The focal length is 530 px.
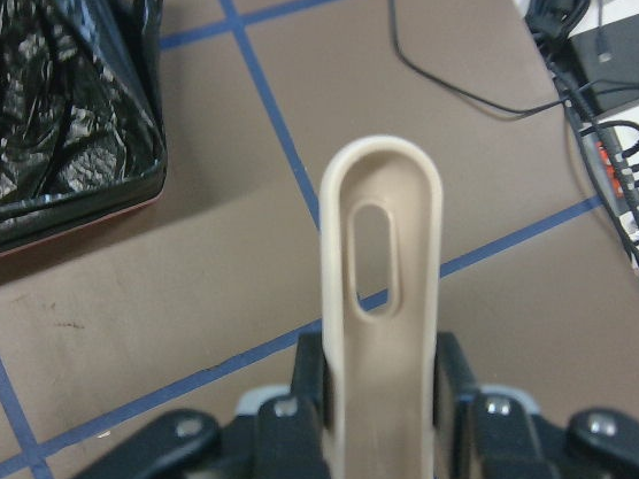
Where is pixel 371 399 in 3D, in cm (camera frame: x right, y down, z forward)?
(1.6, 4.8, 16.0)

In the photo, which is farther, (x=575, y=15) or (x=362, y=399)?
(x=575, y=15)

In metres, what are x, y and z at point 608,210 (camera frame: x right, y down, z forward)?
(0.257, -0.026, 0.465)

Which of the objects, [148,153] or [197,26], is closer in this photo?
[148,153]

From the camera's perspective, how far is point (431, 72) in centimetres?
46.0

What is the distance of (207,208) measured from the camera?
39.6cm

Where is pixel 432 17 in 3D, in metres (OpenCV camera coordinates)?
(0.101, -0.197, 0.471)

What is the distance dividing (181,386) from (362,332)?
253 mm

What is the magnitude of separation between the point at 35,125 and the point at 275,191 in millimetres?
166

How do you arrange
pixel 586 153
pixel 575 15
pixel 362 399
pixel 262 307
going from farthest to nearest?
1. pixel 575 15
2. pixel 586 153
3. pixel 262 307
4. pixel 362 399

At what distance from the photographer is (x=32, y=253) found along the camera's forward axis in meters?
0.371

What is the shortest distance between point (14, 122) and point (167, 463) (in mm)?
332

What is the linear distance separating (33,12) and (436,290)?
0.346m

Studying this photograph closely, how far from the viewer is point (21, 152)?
0.350 m

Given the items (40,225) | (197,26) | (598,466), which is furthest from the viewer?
(197,26)

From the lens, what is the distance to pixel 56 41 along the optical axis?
36.3cm

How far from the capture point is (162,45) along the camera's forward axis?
0.420 meters

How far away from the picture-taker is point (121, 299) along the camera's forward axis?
1.224 feet

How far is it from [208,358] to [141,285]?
70 millimetres

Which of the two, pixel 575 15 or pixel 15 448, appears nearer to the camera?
pixel 15 448

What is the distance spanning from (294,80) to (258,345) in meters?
0.214

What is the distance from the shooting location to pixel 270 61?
436 mm

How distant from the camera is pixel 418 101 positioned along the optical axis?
0.454 metres
